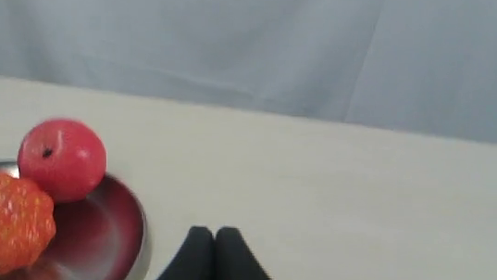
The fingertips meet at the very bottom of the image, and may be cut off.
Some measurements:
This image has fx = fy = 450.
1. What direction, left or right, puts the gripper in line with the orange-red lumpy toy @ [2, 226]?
left
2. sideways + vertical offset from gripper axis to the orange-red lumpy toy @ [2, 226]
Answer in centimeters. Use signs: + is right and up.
(-16.2, -11.8)
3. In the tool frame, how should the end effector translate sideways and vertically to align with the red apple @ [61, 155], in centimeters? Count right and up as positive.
(-13.6, -9.1)
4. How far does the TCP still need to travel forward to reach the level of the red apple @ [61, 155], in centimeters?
31.3
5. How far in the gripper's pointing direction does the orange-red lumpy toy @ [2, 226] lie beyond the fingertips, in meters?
0.226
